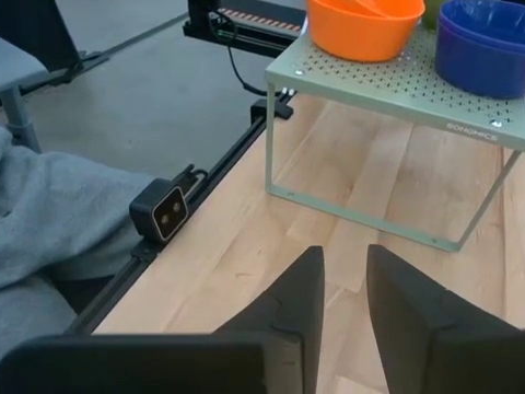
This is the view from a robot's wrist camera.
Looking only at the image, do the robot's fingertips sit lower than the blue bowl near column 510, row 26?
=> Yes.
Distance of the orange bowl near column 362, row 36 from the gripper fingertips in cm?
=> 26.5 cm.
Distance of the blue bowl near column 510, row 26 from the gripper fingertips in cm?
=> 36.1 cm.
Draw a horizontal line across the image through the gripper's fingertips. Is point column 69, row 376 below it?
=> Yes.
